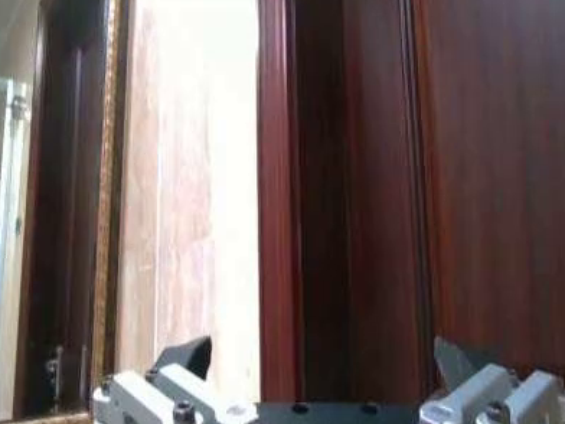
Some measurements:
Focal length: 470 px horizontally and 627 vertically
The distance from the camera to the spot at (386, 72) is 68.2 cm.
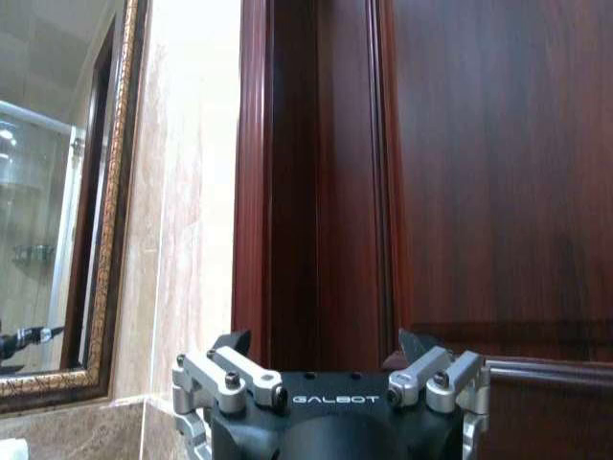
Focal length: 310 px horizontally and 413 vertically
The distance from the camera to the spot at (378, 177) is 44.2 cm.
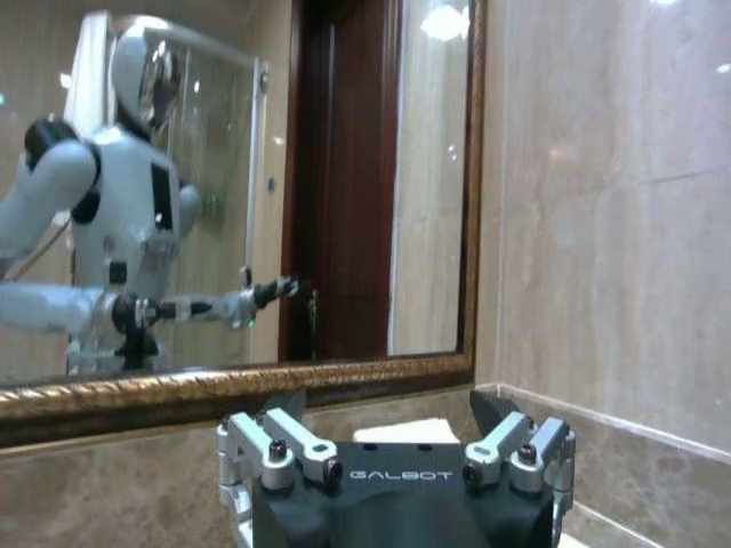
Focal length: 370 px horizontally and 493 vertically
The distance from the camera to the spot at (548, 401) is 67.4 cm.
